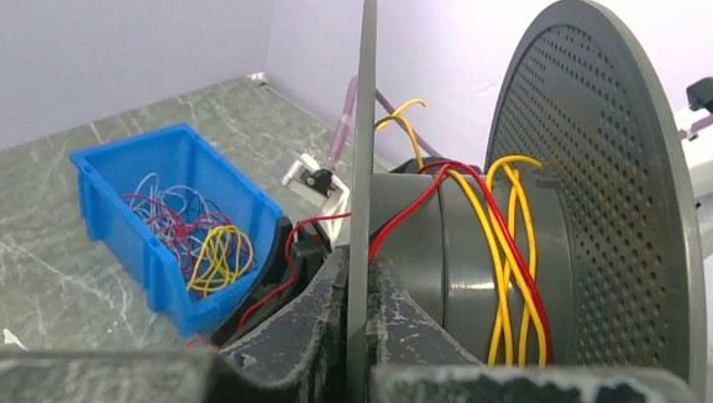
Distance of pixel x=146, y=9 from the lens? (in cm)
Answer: 82.4 cm.
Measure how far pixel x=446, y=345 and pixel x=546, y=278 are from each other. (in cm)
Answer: 8.2 cm.
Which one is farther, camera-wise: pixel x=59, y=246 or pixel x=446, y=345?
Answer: Pixel x=59, y=246.
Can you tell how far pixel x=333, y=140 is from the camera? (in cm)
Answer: 98.6 cm.
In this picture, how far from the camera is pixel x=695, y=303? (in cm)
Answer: 9.9 cm.
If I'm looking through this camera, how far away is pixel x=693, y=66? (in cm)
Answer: 66.7 cm.
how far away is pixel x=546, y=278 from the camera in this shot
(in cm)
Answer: 15.4 cm.
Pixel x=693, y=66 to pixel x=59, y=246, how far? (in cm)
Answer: 83.2 cm.
